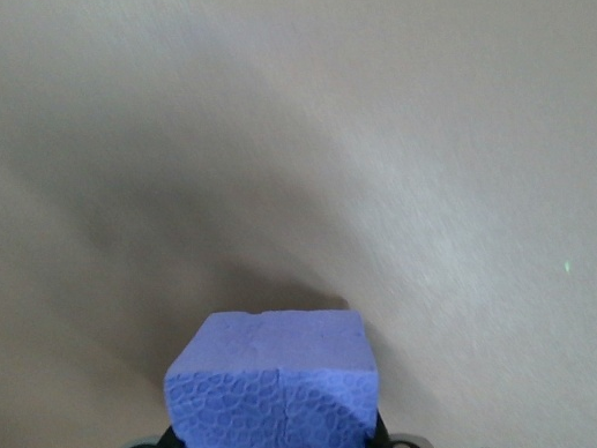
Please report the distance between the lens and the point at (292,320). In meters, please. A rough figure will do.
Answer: 0.16 meters
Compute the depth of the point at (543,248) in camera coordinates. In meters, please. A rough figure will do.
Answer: 0.18 meters
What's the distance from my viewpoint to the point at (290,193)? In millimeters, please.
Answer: 182 millimeters
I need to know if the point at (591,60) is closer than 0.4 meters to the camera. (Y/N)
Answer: Y
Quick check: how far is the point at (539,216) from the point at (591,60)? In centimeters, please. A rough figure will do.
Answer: 6 centimeters
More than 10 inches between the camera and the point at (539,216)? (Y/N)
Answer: N
